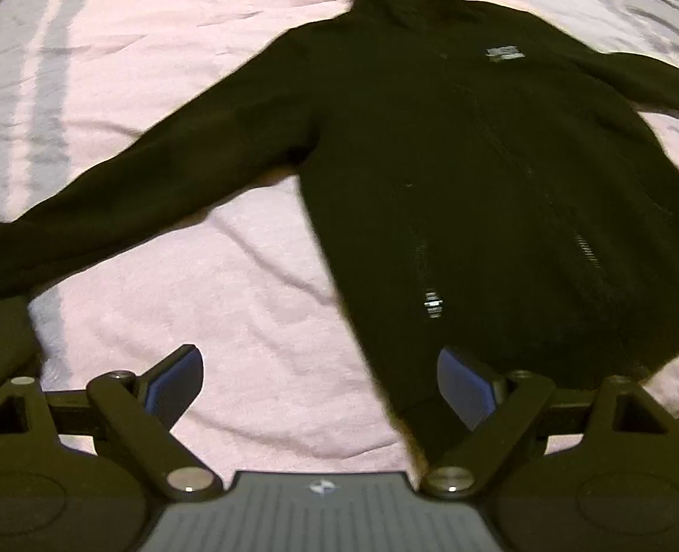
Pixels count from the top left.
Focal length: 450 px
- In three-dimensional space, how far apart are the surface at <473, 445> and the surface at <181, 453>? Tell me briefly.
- Best guess: 5.2 cm.
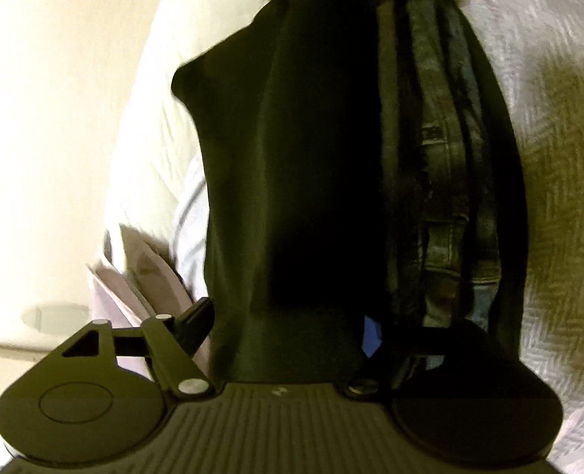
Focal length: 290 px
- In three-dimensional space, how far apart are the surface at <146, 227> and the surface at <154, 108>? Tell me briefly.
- Best guess: 30.1 cm.
